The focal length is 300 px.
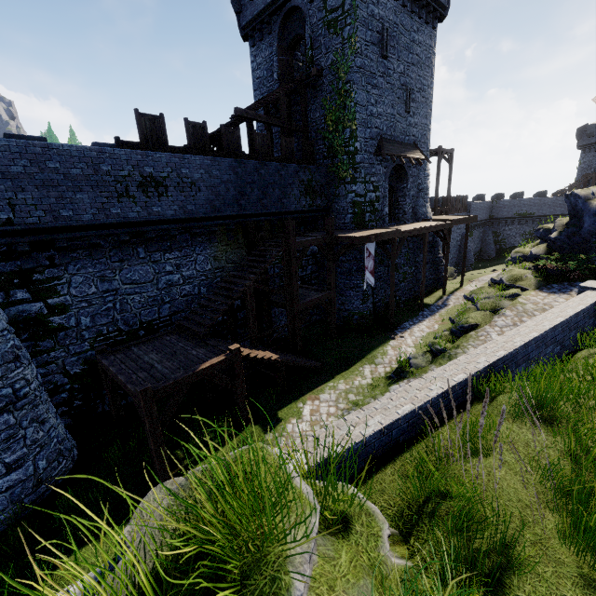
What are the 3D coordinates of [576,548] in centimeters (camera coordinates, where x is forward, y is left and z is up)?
(272, -255, -229)

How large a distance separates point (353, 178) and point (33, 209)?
51.0ft

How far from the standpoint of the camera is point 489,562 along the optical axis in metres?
2.63

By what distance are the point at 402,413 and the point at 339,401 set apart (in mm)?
7635

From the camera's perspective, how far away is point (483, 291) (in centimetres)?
1823

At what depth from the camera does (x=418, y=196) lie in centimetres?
2359

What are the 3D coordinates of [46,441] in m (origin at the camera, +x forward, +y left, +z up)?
(8.84, 7.47, -4.27)

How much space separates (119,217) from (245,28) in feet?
64.7

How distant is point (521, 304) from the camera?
14969 millimetres

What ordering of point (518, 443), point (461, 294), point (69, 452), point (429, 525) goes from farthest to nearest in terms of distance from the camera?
1. point (461, 294)
2. point (69, 452)
3. point (518, 443)
4. point (429, 525)

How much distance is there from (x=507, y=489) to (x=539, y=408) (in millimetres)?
1853

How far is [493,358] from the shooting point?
19.9ft

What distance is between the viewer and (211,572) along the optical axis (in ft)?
6.24

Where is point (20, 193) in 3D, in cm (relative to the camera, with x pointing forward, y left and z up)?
(915, 851, 322)

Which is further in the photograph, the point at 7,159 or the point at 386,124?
the point at 386,124

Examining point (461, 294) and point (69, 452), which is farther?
point (461, 294)

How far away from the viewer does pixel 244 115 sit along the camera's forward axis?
1555cm

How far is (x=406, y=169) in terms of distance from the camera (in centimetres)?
2175

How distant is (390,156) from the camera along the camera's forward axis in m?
19.5

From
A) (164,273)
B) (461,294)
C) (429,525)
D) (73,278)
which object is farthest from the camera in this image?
(461,294)

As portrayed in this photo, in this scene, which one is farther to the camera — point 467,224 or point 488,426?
point 467,224

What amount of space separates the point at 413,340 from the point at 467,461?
13439 mm

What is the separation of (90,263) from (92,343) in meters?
3.11
